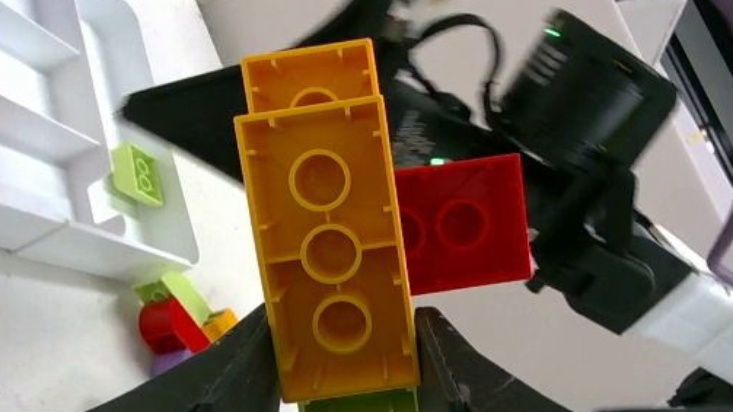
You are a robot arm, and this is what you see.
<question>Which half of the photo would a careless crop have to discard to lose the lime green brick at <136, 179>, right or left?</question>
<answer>left</answer>
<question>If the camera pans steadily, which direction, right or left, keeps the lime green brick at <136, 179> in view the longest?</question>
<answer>left</answer>
